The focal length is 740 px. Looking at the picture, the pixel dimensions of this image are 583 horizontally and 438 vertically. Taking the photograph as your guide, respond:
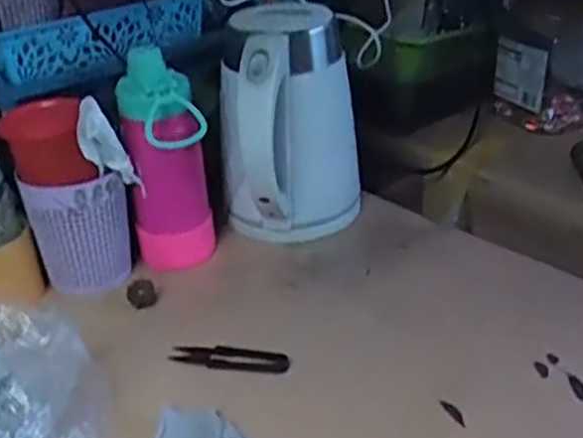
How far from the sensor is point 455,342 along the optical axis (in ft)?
2.060

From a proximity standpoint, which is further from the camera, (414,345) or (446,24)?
(446,24)

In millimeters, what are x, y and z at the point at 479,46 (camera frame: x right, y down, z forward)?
(259, -239, 1031)

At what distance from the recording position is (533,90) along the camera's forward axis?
99.4cm

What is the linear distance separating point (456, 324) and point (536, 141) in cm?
42.9

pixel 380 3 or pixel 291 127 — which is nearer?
pixel 291 127

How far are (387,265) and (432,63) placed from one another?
39.5 centimetres

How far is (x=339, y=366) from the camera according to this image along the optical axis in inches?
23.86

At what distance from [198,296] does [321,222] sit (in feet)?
0.520

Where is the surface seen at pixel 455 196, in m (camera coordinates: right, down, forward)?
(0.211, -0.029, 0.957)

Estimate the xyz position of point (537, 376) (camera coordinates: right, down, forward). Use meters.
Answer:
(0.194, 0.124, 0.585)

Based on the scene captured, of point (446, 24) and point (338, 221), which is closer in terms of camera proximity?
point (338, 221)

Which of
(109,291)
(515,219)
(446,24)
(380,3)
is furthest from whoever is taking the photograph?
(446,24)

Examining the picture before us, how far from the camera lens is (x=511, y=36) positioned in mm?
1031

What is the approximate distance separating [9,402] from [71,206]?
214 millimetres

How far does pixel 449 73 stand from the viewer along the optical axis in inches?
40.41

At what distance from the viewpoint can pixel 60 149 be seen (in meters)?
0.625

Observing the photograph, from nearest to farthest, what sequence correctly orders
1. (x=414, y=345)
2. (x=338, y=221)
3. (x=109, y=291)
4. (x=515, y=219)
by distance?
(x=414, y=345), (x=109, y=291), (x=338, y=221), (x=515, y=219)

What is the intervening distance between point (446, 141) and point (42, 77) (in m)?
0.524

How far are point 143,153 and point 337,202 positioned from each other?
0.214 metres

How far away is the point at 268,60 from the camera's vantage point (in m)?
0.657

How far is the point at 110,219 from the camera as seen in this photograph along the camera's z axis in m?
0.695

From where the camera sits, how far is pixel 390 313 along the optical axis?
648 millimetres
